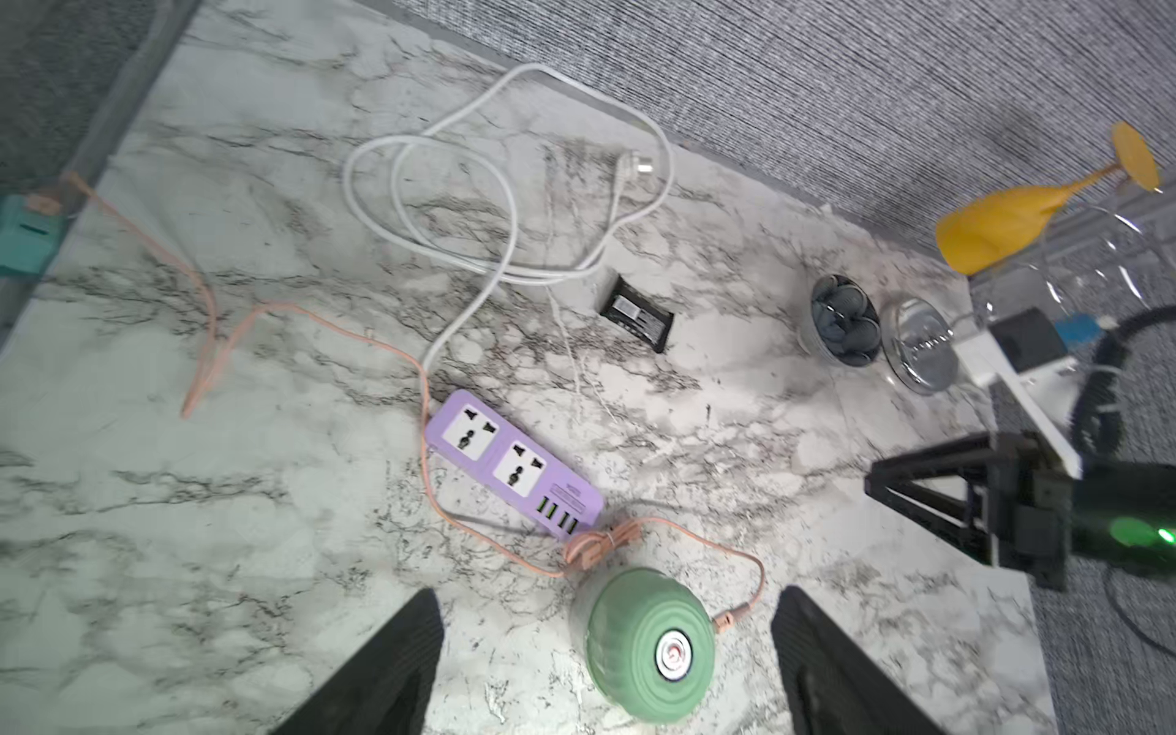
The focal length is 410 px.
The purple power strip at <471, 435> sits 0.332 m from the camera.
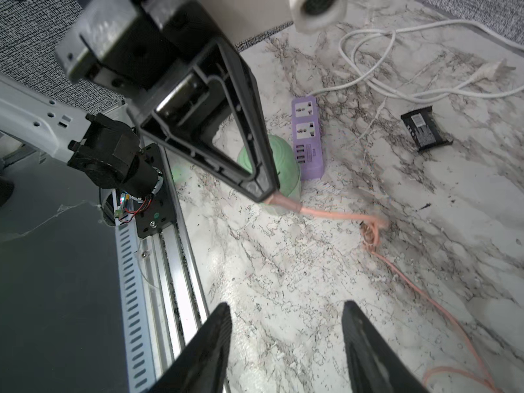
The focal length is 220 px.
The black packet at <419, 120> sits 0.387 m from the camera.
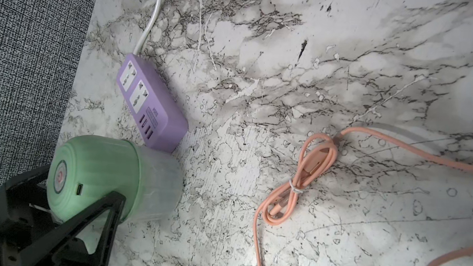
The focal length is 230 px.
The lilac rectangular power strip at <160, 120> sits 0.288 m from the camera.
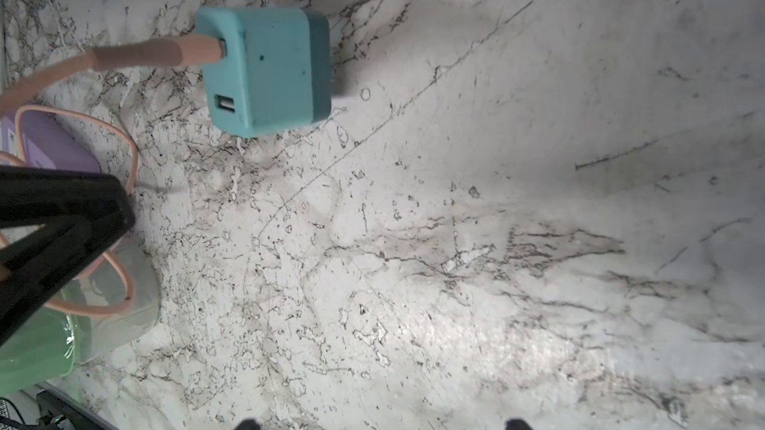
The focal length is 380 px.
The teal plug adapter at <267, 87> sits 0.146 m from the camera.
